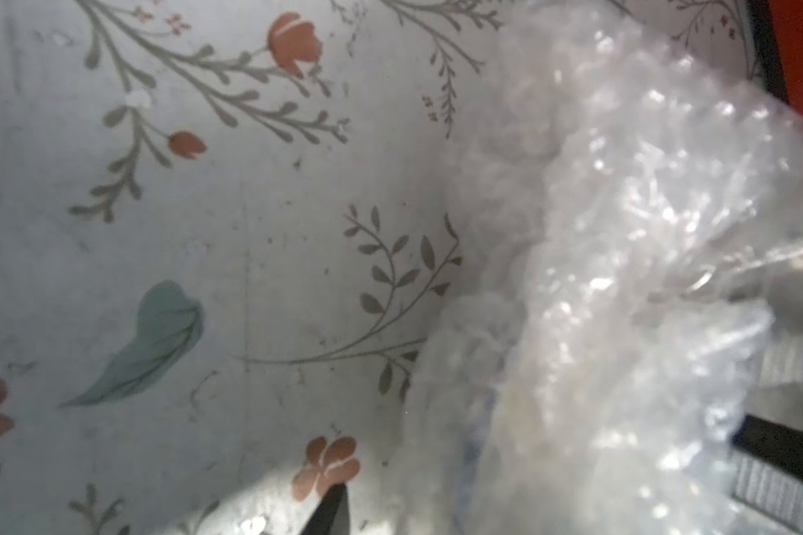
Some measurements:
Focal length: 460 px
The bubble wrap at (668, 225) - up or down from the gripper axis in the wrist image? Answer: Needs to go up.
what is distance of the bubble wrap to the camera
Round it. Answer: Its depth is about 3 inches.
